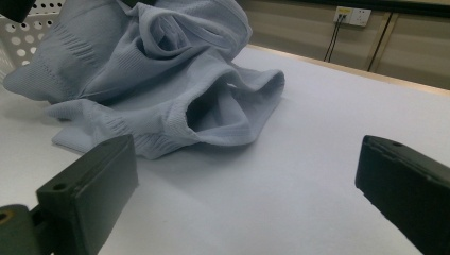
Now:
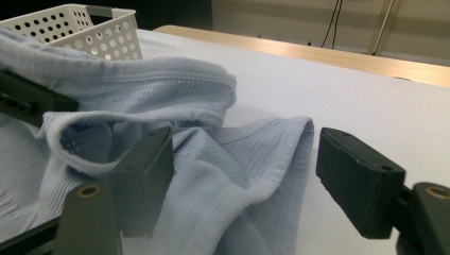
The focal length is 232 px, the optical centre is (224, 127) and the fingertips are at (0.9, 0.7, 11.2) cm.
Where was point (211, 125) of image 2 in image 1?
[229, 49]
